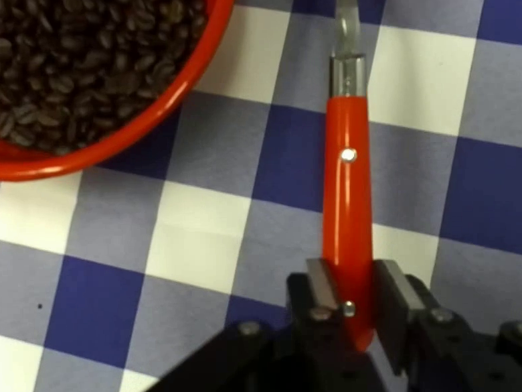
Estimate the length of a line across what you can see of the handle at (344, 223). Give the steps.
True span ~ 1.6 cm
Edges: (323, 223), (371, 223)
Apparent span = 371 - 323 = 48 px
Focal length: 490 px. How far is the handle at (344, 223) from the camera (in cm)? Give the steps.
Depth = focal length * true span / apparent span = 490 * 1.6 / 48 = 16.3 cm
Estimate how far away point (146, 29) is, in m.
0.218
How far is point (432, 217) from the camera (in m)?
0.203
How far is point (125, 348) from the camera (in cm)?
21.9
